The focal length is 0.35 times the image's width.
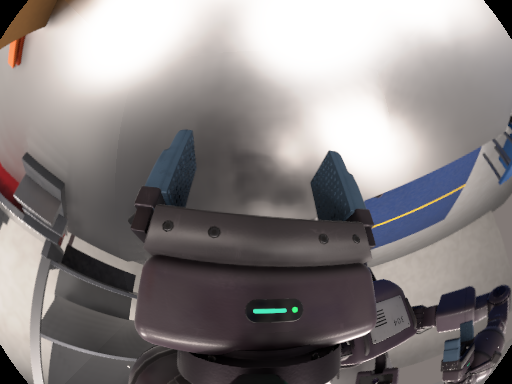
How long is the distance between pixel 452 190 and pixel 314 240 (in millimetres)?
3392

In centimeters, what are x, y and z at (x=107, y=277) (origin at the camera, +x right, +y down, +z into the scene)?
(-107.1, 61.7, 87.5)

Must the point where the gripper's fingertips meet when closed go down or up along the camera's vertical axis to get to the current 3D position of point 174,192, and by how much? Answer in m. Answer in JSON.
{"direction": "down", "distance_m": 0.025}

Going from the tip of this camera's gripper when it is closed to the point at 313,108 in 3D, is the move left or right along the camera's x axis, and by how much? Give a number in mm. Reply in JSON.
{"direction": "right", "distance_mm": 57}

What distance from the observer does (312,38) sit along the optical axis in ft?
0.355

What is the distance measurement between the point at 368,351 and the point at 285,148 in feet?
1.863

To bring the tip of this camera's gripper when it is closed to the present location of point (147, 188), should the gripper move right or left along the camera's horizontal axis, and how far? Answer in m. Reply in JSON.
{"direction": "left", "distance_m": 0.053}

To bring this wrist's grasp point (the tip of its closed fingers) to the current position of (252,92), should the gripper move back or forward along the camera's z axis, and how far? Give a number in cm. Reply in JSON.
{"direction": "forward", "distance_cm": 2.6}

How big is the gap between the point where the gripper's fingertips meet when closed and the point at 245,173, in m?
0.121

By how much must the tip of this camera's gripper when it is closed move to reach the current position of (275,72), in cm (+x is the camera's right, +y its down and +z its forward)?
(1.5, -8.4, 0.9)

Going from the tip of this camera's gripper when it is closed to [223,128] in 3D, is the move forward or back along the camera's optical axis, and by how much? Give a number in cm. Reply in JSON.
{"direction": "forward", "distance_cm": 6.1}

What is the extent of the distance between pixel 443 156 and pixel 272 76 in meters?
0.328

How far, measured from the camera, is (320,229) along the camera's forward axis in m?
0.070

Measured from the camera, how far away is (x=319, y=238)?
0.222 ft

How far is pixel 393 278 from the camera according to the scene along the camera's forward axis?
4491 millimetres

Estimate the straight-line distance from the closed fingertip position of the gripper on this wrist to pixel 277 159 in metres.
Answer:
0.102

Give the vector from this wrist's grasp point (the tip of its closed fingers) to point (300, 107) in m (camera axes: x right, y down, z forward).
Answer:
(0.043, -0.062, 0.038)

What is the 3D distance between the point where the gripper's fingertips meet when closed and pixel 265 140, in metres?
0.082

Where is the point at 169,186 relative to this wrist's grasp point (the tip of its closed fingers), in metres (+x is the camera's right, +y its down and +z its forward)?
(-0.044, 0.022, -0.049)

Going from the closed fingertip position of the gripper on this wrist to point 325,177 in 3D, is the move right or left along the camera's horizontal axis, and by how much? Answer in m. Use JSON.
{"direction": "right", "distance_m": 0.047}
